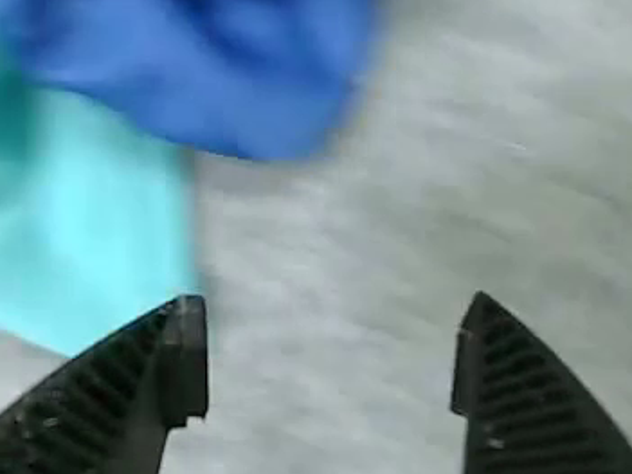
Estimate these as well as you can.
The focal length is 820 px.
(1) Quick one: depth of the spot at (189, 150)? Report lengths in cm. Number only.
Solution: 20.5
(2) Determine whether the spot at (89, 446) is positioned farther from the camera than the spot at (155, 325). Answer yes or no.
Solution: no
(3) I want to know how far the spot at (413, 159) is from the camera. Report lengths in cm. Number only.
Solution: 21.1
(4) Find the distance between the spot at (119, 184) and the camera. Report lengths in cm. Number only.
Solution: 19.8
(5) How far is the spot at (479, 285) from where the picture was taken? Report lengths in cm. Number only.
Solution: 21.2
